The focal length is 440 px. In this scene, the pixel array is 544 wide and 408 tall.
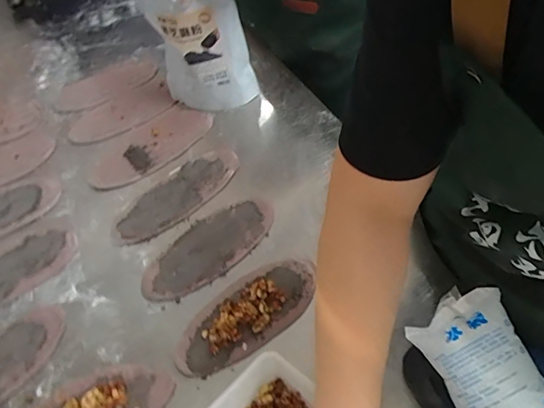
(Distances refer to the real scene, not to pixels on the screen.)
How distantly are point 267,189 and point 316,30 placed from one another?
301mm

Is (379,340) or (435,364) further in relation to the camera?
(435,364)

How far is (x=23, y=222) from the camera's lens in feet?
2.25

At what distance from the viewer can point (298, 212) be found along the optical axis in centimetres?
62.7

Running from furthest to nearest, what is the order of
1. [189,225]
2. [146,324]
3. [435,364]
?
[189,225], [146,324], [435,364]

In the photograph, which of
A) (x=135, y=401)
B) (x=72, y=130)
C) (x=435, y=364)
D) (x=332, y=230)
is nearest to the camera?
(x=332, y=230)

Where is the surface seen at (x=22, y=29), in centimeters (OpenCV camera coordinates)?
(-56.8, -40.5, 108.1)

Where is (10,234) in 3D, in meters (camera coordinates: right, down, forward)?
(-0.362, 0.041, 0.676)

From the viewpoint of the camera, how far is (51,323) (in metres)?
0.58

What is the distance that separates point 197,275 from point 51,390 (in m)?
0.19

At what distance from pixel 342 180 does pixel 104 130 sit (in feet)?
1.88

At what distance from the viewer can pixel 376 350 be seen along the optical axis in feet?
1.15

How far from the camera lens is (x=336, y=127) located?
720 millimetres

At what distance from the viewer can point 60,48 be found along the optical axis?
3.177 ft

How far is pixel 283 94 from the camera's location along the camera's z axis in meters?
0.79

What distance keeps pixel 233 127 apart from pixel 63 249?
31.2 cm

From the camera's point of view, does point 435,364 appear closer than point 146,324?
Yes

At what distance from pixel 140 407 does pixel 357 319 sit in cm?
28.3

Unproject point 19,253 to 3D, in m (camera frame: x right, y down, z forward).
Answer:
(-0.339, 0.065, 0.652)

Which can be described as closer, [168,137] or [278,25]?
[168,137]

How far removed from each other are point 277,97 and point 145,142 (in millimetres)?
238

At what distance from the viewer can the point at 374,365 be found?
349 millimetres

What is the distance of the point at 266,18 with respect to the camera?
835 mm
